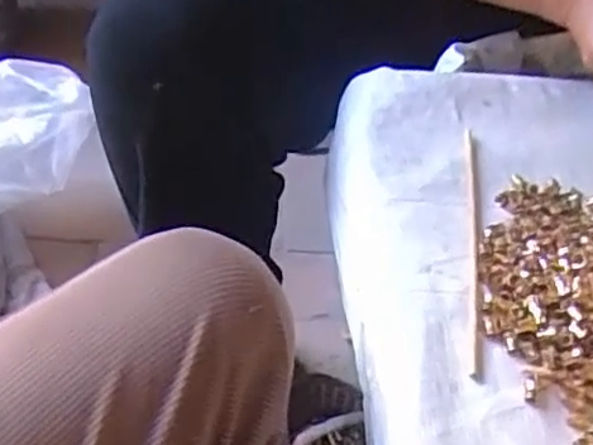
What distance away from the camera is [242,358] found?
380 mm

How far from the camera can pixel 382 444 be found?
0.403 m

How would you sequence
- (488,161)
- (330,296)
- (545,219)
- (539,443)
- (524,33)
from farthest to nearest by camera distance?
(330,296) > (524,33) > (488,161) > (545,219) > (539,443)

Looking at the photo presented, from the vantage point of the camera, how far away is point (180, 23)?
731mm

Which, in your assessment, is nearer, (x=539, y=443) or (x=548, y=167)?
(x=539, y=443)

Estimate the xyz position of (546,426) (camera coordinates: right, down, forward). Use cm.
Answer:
(13.6, 11.1, 41.4)

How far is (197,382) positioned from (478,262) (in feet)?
0.665

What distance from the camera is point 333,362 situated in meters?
0.951

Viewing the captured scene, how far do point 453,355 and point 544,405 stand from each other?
2.17 inches

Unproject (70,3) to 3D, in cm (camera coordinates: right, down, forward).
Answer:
(-41.7, -40.4, 138.1)

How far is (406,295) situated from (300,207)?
79.5 centimetres

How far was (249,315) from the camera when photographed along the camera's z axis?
379 mm

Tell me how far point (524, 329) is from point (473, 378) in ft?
0.161

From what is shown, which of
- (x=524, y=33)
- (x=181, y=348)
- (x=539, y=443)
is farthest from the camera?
(x=524, y=33)

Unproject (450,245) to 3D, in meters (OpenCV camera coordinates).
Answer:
(0.100, 0.015, 0.494)

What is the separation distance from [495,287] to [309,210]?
83.4 centimetres

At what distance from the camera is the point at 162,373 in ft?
1.183

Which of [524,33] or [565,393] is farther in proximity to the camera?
[524,33]

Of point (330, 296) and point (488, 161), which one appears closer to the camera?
point (488, 161)

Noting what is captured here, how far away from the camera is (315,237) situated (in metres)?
1.348

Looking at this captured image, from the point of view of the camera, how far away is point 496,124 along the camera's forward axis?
23.62 inches

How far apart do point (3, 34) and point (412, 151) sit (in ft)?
2.782

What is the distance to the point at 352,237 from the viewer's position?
1.696 feet
